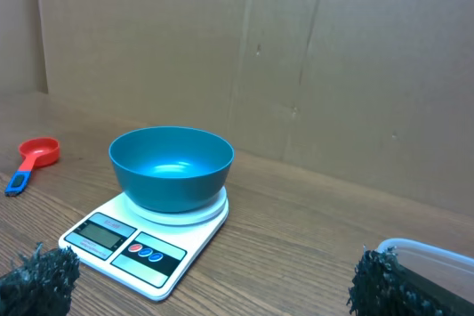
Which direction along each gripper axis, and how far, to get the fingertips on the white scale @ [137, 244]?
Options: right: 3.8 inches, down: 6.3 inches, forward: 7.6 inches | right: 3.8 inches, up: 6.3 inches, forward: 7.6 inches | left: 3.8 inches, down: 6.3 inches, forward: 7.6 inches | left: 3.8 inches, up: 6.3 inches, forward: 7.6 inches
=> left: 3.8 inches, down: 6.3 inches, forward: 7.6 inches
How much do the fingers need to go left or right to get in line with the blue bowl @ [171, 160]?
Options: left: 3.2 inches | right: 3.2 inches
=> left: 3.2 inches
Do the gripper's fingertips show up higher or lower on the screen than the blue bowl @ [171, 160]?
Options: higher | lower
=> lower
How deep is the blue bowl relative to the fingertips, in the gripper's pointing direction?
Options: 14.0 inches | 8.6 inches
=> 14.0 inches
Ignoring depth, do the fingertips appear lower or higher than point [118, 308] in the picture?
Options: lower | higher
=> higher
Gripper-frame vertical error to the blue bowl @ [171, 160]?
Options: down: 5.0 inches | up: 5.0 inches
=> down: 5.0 inches
